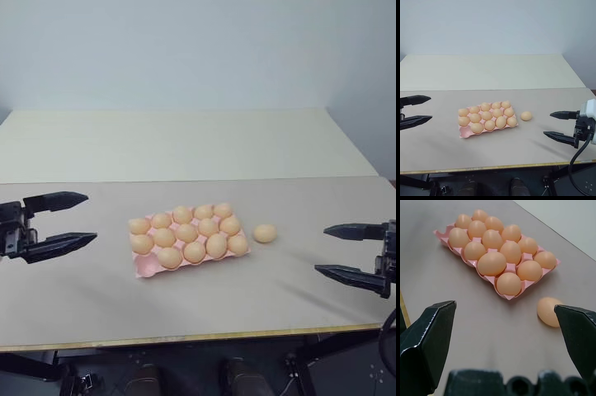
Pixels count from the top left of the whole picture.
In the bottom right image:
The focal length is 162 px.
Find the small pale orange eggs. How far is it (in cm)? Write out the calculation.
Location: (492, 263)
Opposite edges: (481, 274), (501, 254)
Size in pixels = √((501 − 481)² + (274 − 254)²) = 28 px
Real size ≈ 4.7 cm
Depth = focal length × real size / size in pixels = 162 × 4.7 / 28 = 27.2 cm
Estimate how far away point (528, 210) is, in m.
0.477
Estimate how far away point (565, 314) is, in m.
0.092
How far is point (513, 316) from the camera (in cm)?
24.7
